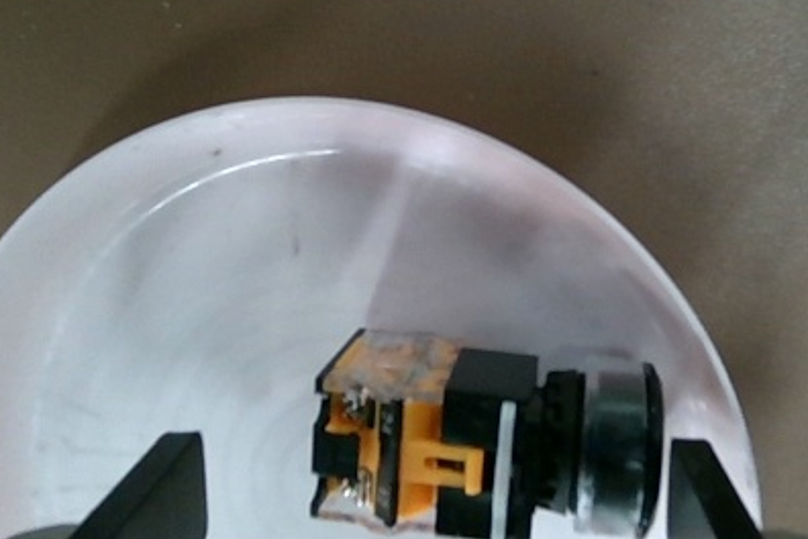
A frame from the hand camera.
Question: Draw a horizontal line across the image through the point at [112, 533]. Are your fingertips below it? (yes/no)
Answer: No.

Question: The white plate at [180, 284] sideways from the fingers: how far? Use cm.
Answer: Left: 6.4 cm.

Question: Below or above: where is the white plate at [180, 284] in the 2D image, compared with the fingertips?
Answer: Above.

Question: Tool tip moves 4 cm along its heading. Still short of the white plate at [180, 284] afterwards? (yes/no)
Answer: No.

